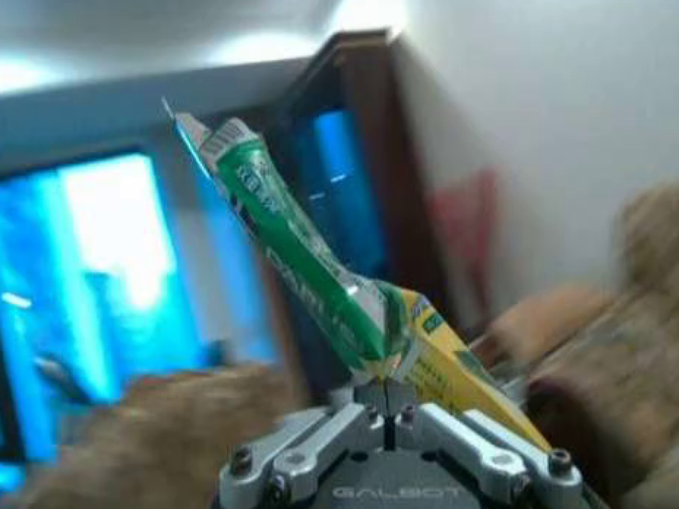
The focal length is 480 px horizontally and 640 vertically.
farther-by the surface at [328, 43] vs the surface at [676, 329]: 118 cm
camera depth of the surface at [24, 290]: 330 cm
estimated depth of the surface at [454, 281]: 294 cm
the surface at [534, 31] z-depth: 221 cm
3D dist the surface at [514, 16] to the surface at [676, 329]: 131 cm
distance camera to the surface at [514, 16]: 228 cm
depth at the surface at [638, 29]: 186 cm
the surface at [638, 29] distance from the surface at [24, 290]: 375 cm
